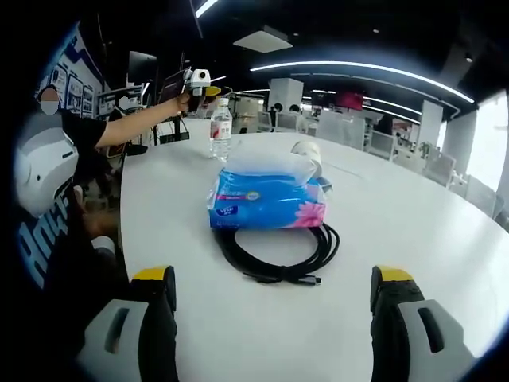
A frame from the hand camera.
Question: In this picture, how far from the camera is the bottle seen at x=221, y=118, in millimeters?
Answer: It's roughly 406 millimeters from the lens.

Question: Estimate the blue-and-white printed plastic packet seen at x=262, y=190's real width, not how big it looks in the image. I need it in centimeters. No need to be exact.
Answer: Around 9 centimeters across.

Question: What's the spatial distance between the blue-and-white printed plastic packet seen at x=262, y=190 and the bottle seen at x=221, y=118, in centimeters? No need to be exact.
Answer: That's roughly 31 centimeters.

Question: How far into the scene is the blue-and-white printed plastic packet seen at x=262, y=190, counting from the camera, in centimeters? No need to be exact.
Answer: Its depth is about 20 centimeters.

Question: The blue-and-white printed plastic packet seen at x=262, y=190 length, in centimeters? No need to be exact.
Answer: Probably 14 centimeters.

